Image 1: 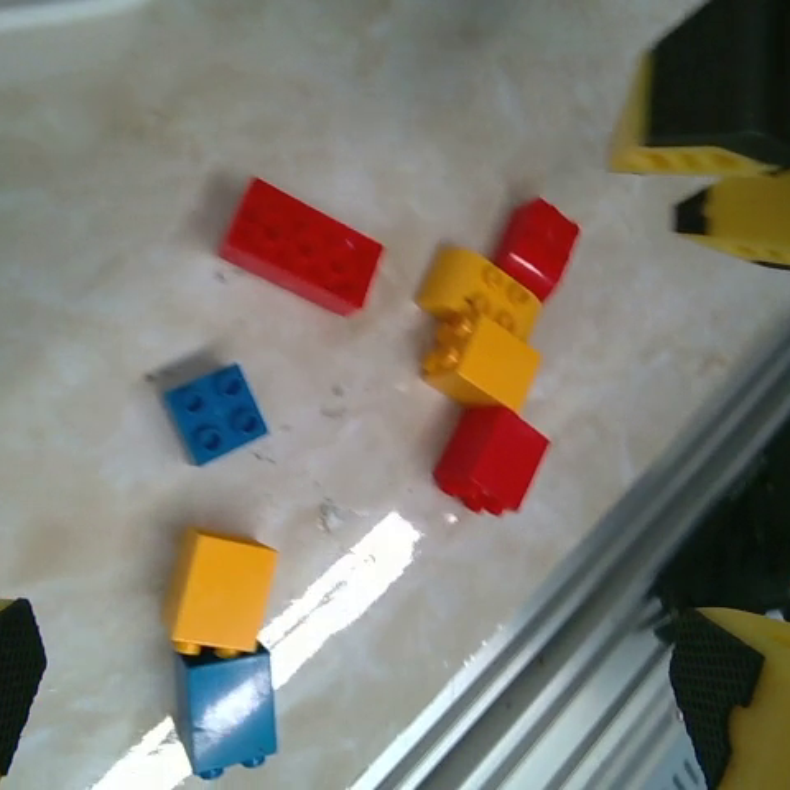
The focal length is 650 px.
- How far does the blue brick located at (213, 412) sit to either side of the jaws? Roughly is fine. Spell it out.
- six centimetres left
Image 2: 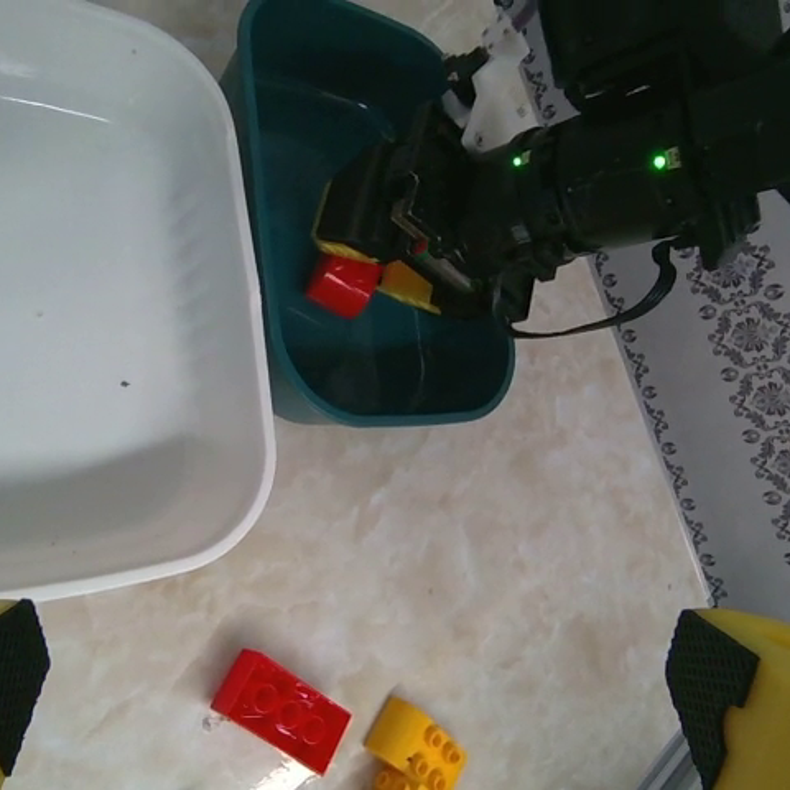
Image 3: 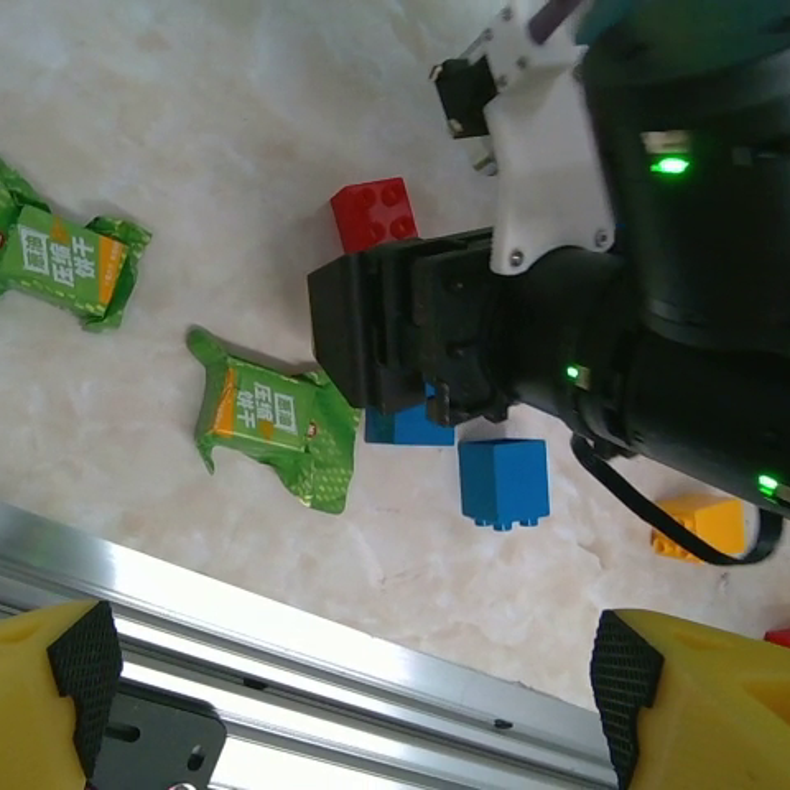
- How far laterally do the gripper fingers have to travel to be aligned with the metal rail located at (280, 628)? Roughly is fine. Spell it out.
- three centimetres left
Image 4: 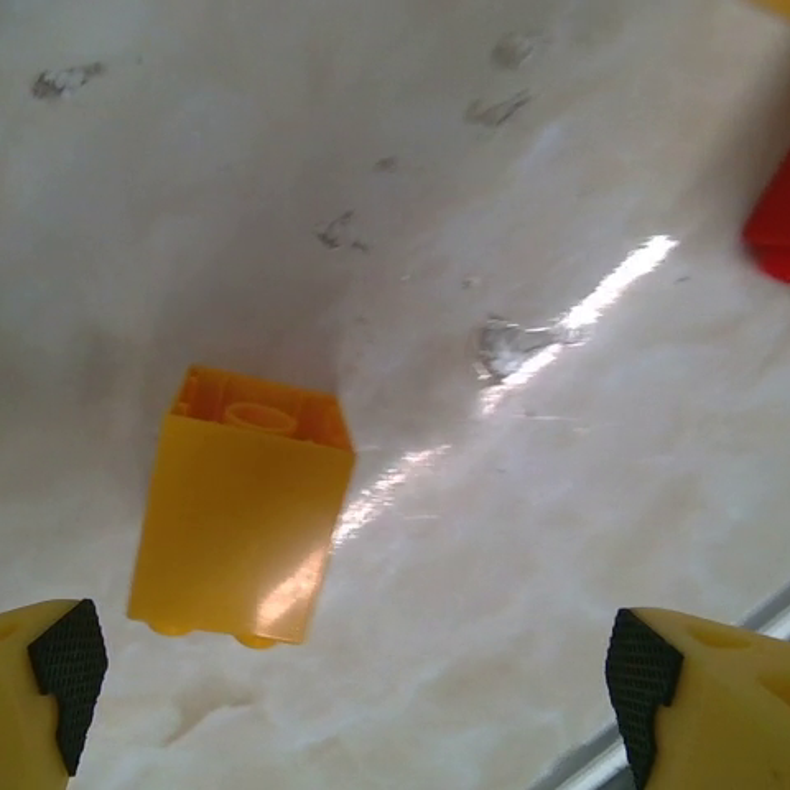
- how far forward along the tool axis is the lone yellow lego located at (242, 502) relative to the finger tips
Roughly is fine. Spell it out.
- two centimetres
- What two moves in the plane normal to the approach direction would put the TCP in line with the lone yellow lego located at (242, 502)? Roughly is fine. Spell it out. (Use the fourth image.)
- two centimetres left / one centimetre up
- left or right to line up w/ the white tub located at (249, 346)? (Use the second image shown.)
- left
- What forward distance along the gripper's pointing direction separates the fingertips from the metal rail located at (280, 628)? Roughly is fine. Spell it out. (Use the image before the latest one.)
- fifteen centimetres
